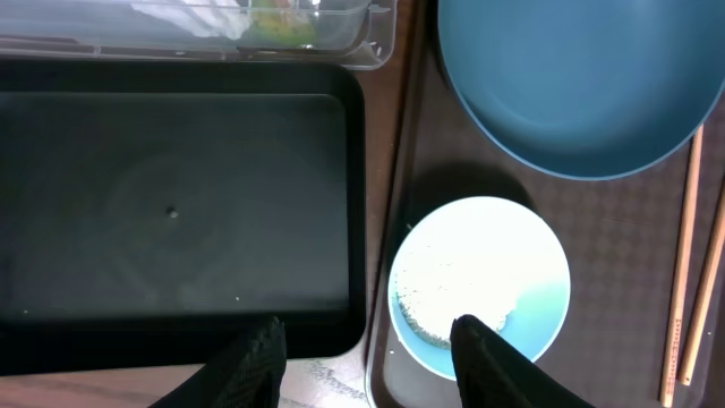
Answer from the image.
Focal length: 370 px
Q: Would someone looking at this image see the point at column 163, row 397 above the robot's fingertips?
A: No
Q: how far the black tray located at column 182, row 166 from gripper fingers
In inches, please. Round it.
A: 9 in
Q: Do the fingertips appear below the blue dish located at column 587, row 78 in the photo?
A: Yes
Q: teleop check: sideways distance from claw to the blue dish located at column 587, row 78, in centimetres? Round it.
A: Right: 17 cm
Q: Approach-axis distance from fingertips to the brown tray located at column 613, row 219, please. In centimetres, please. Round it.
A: 19 cm
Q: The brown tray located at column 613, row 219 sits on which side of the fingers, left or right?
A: Right
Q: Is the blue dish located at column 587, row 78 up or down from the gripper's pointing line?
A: Up
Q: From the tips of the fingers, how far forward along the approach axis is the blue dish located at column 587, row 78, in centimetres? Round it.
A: 23 cm
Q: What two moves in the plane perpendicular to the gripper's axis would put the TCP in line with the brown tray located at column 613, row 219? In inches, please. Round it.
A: Right: 8 in; down: 3 in
